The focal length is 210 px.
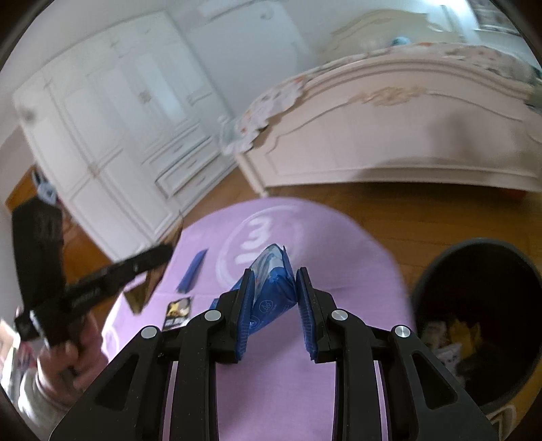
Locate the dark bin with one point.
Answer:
(474,305)

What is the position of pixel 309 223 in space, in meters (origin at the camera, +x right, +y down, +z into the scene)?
(0.051, -0.005, 0.285)

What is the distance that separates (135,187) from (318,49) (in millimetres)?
2789

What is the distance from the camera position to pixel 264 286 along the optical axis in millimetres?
113

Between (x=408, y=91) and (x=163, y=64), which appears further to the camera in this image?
(x=163, y=64)

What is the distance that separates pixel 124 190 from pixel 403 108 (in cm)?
219.0

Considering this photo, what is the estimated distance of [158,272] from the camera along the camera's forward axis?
168 mm

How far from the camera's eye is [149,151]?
1765 millimetres

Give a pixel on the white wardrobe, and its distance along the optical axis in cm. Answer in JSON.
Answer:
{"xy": [119, 136], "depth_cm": 149.2}

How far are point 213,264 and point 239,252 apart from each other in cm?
5.0

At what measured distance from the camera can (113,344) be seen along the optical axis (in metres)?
0.279

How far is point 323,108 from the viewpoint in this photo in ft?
2.560

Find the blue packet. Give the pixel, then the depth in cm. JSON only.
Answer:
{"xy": [271, 282], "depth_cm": 11.1}

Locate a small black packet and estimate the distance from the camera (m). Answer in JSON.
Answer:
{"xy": [178, 310], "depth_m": 0.281}

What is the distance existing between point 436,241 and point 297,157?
2.678 feet

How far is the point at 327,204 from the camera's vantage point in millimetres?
1234

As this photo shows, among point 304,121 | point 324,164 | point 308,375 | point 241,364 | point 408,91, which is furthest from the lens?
point 324,164

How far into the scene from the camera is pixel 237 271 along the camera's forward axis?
289 millimetres

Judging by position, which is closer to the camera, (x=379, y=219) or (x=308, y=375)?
(x=308, y=375)

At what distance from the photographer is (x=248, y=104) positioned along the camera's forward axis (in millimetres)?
2426

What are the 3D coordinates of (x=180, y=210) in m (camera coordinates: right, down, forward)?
(-0.996, -0.172, 2.106)
